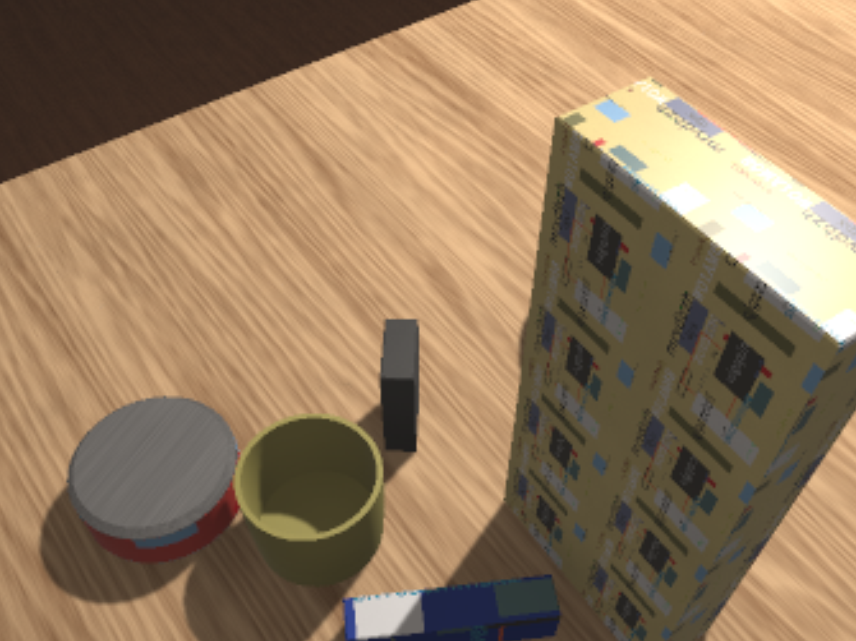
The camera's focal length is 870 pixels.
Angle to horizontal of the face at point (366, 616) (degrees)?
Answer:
0 deg
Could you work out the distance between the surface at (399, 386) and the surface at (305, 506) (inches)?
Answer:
3 inches
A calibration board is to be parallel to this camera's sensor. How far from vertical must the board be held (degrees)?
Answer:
49 deg
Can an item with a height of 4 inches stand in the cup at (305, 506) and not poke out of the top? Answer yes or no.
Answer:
No
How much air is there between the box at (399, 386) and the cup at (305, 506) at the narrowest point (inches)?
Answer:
1 inch
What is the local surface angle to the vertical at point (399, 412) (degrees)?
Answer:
0 deg
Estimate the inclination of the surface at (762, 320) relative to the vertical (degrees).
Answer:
0 deg
